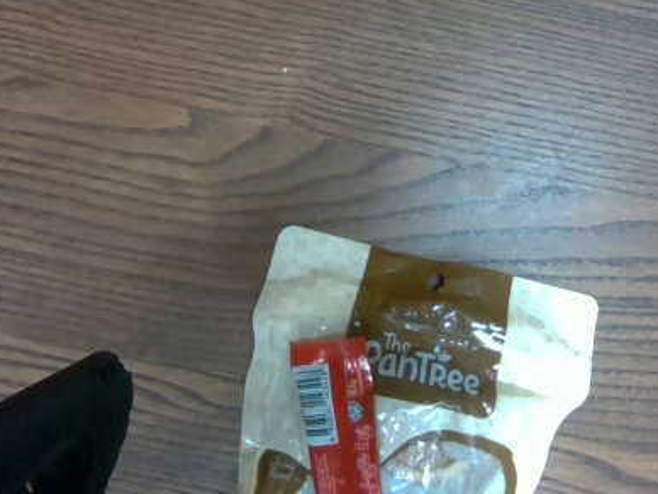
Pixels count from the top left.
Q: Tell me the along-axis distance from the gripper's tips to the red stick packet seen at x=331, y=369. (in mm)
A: 103 millimetres
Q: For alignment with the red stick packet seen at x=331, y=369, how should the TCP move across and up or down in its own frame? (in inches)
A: left: 1.3 inches; down: 3.8 inches
